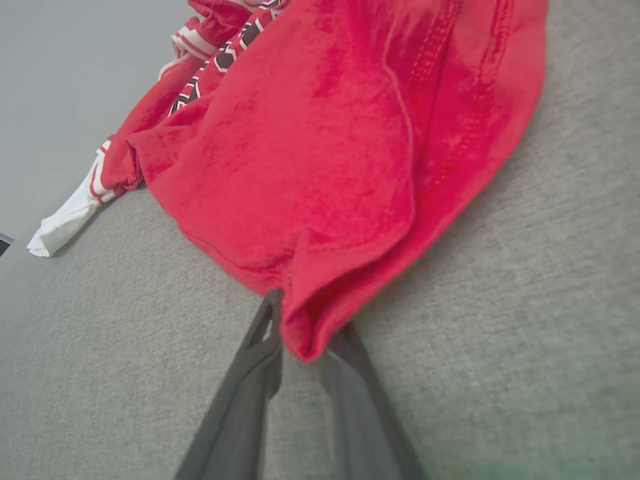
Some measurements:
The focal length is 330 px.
**Question:** Depth comparison between point (x=476, y=269) and point (x=127, y=338): which is farther?
**Answer:** point (x=127, y=338)

**Question:** Is the camera closer to point (x=636, y=147) than to point (x=93, y=403)?
**Answer:** yep

**Question:** What is the direct line distance between point (x=476, y=269) and point (x=636, y=147), in inches?
**Answer:** ~1.8 inches

**Question:** Depth estimate for point (x=595, y=101), please. Use inches.
**Answer:** ~3.5 inches

